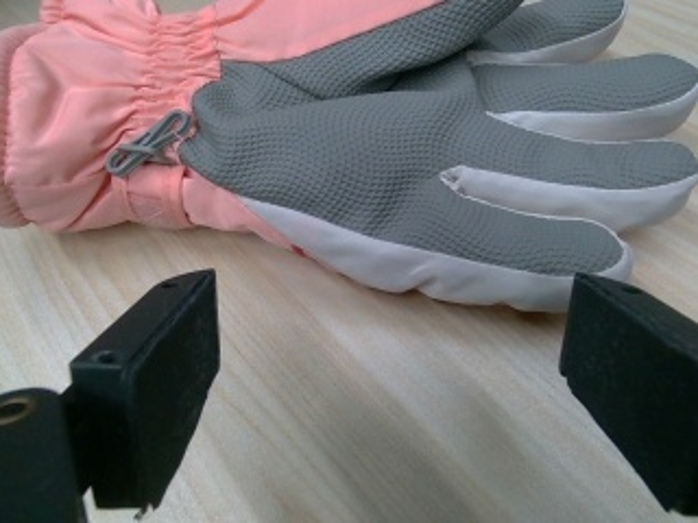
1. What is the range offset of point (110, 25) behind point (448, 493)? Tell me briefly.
Point (110, 25) is farther by 0.028 meters.
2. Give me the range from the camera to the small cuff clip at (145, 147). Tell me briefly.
It's about 0.129 meters away.
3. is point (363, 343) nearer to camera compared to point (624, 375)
no
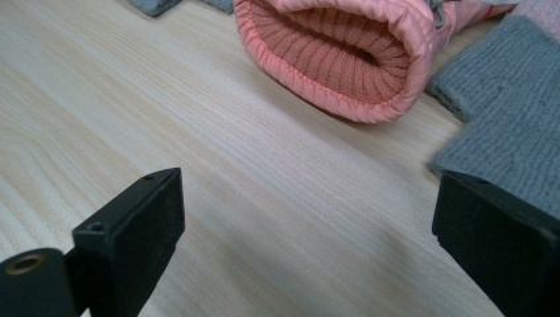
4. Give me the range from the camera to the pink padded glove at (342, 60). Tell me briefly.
It's about 0.124 meters away.
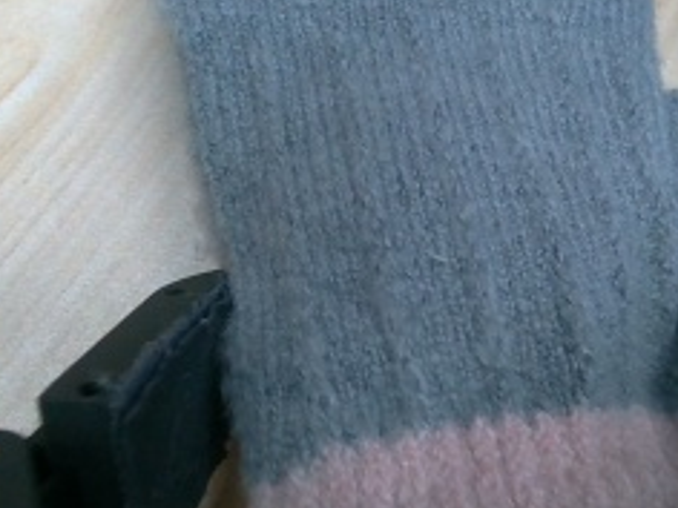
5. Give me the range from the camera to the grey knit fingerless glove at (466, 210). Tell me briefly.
It's about 0.087 meters away.
